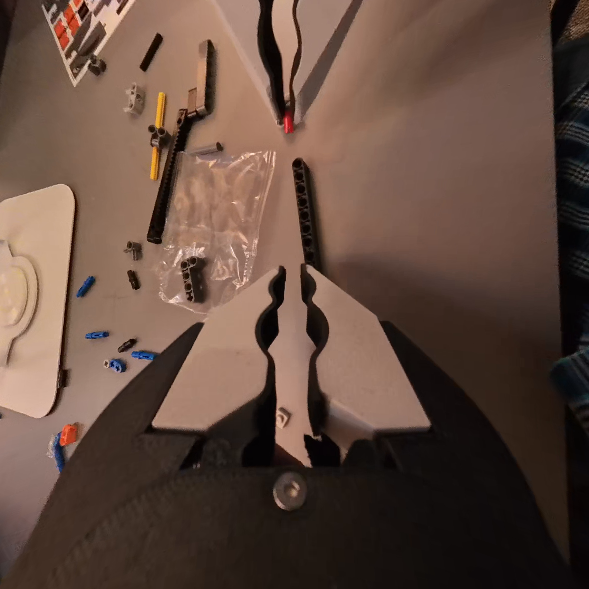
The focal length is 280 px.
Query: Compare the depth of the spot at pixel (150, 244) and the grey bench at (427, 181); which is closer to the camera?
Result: Pretty sure it's the grey bench at (427, 181).
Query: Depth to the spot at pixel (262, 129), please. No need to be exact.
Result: 19 cm or so.
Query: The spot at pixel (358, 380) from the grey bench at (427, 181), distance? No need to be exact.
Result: Somewhere around 12 cm.
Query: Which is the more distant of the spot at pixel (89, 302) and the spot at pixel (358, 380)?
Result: The spot at pixel (89, 302).
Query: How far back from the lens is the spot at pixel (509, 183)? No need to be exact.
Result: Depth: 13 cm.
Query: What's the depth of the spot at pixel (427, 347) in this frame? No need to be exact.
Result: Its depth is about 13 cm.
